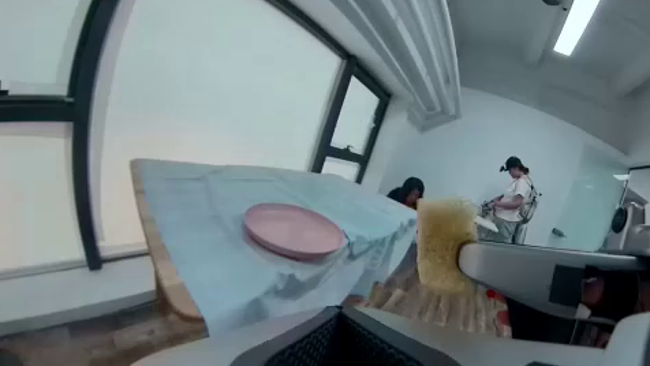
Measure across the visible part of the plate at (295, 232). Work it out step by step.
True span ≈ 24.3 cm
Edges: (244, 215), (340, 247)
Span in pixels = √((340 − 244)² + (247 − 215)²) = 101 px
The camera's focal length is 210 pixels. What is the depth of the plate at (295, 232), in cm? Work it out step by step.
Depth = focal length × true span ÷ span in pixels = 210 × 24.3 ÷ 101 = 50.5 cm
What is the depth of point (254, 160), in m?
1.42
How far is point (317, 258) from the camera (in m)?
0.43
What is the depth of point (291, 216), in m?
0.57
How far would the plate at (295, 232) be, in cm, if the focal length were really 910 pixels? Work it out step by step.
Depth = focal length × true span ÷ span in pixels = 910 × 24.3 ÷ 101 = 218.9 cm
